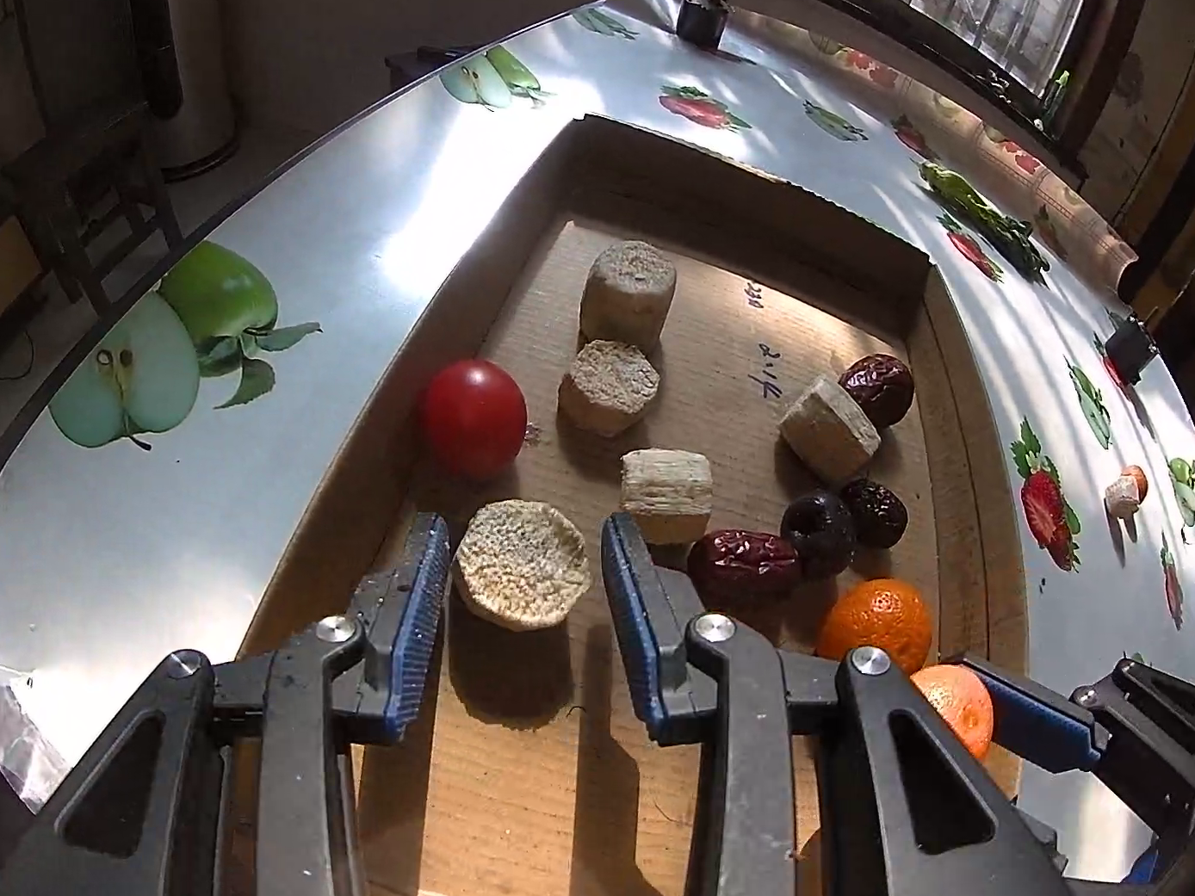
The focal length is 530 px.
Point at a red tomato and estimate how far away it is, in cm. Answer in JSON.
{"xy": [473, 417], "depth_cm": 13.3}
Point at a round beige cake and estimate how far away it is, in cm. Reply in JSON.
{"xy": [523, 576], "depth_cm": 11.4}
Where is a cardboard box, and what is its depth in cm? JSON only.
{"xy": [748, 179], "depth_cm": 22.4}
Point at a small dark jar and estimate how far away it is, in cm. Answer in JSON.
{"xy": [704, 9], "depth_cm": 46.8}
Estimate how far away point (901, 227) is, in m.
0.31
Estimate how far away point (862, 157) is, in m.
0.38
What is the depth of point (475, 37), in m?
1.21
